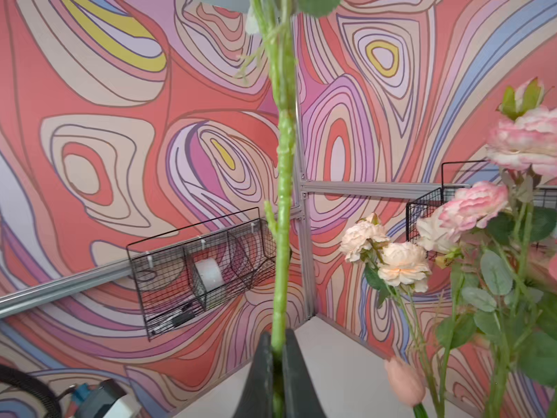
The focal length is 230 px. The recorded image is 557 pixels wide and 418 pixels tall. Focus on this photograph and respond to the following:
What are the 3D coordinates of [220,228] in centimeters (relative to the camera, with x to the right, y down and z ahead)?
(-17.2, 5.4, 67.7)

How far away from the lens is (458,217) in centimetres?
23.6

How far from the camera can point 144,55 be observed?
0.526 meters

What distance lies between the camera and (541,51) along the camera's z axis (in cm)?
37.6

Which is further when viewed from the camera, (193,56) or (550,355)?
(193,56)

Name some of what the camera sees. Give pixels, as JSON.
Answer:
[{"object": "tall pink-bloomed stem", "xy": [284, 181]}]

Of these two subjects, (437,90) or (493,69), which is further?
(437,90)

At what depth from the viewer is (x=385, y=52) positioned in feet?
1.812

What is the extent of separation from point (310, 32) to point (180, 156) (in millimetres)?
515

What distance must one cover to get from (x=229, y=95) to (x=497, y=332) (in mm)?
691

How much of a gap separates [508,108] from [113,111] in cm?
65.3

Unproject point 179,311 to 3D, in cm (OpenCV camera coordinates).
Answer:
(-22.6, 21.8, 52.5)

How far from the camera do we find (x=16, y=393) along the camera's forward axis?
1.479 feet

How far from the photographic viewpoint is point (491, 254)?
23.6cm

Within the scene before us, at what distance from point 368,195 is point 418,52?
311 millimetres

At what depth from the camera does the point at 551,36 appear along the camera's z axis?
0.366 meters

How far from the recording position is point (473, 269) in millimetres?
258

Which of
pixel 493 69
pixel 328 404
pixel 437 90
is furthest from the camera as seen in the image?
pixel 328 404
